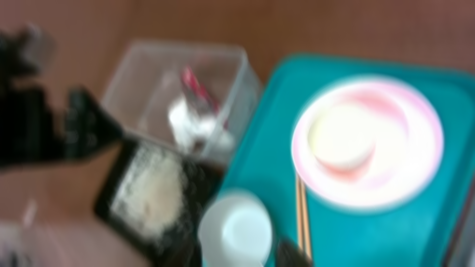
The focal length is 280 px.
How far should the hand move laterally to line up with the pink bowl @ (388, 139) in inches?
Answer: right by 6.9
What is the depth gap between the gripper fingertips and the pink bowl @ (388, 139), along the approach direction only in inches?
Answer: 8.8
